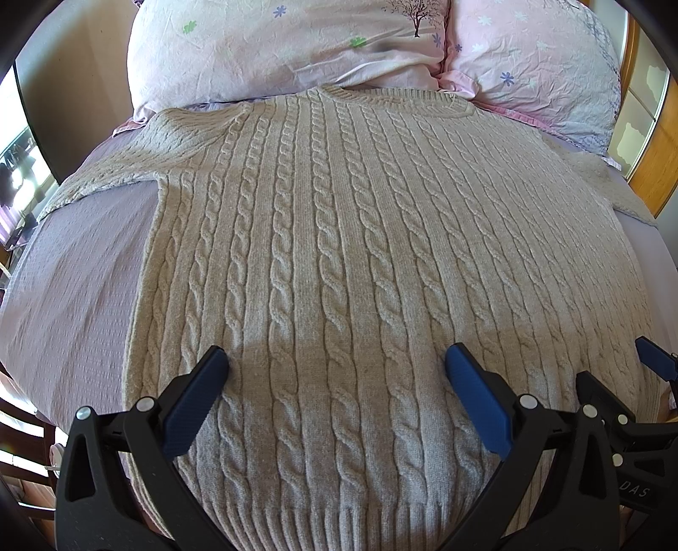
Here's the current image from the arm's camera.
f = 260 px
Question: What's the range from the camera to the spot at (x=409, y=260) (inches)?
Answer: 5.3 in, roughly.

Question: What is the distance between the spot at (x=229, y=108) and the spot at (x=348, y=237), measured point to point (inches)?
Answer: Just about 10.4 in.

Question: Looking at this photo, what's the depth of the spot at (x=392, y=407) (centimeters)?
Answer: Approximately 9.5 cm.

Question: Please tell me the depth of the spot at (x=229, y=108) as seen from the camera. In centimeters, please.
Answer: Looks like 25.4 cm.

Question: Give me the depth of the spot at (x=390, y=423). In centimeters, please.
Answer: The spot at (x=390, y=423) sits about 9.2 cm away.

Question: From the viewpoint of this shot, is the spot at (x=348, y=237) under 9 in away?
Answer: Yep.

